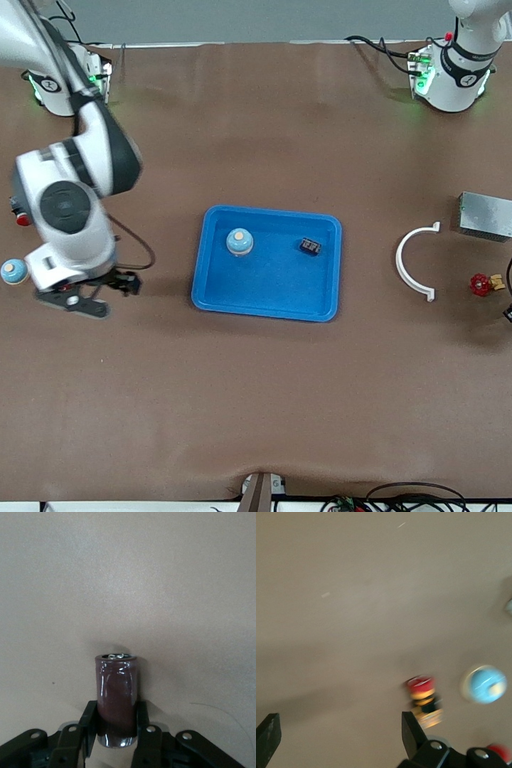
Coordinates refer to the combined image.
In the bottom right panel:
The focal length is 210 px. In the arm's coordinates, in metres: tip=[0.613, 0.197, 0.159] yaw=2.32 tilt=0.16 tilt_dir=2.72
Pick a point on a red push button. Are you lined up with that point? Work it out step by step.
Red push button: pixel (422, 696)
Where the gripper would land: (331, 673)
Gap right in the picture ~ 0.142 m
Gap up in the picture ~ -0.039 m
Picture right, in the arm's axes = (cos(yaw), sin(yaw)) = (cos(2.32), sin(2.32)) = (-0.681, 0.732)
Picture up, in the arm's axes = (-sin(yaw), cos(yaw)) = (-0.732, -0.681)
Move = gap right * picture right + gap up * picture up = 0.142 * (-0.681, 0.732) + (-0.039) * (-0.732, -0.681) = (-0.068, 0.131) m
Target = tip + move = (0.613, 0.197) + (-0.068, 0.131) = (0.545, 0.328) m
Length of the move = sqrt((-0.068)**2 + 0.131**2) = 0.148 m
Lined up (within 0.02 m)? 0.148 >= 0.02, so no
